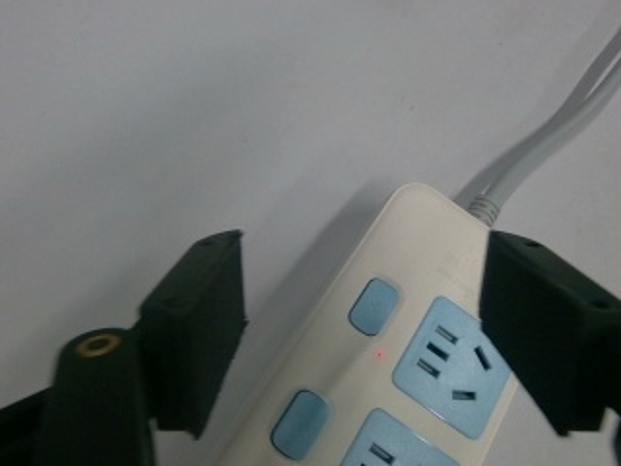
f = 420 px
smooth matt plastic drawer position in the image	not in the image
lens-to-power strip at (400, 329) distance (meters)	0.138
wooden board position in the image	no wooden board in view
sensor-to-point (505, 125) distance (meters)	0.201
